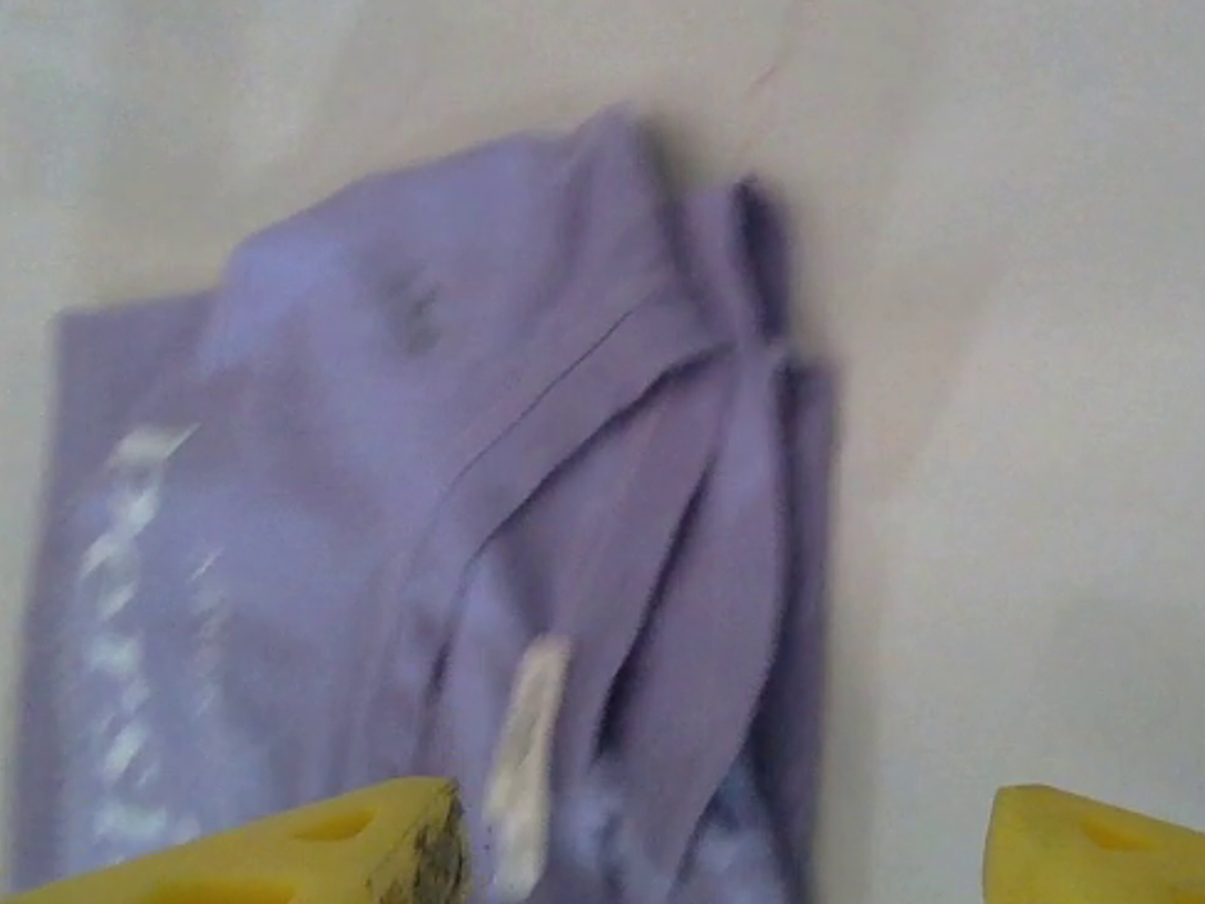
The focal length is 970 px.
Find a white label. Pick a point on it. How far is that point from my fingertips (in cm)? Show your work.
Where the fingertips would meet: at (727, 826), depth ≈ 9.4 cm
White label: at (524, 764), depth ≈ 21.6 cm
Ahead = object depth - fingertip depth = 21.6 - 9.4 = 12.2 cm
Right of the fingertips ≈ -4.4 cm
Down from the fingertips ≈ 3.0 cm
Straight-line distance = sqrt(ahead^2 + right^2 + down^2) = sqrt(12.2^2 + (-4.4)^2 + 3.0^2) = 13.3 cm
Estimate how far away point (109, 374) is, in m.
0.387
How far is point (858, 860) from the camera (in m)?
0.208
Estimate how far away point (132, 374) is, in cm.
37.4
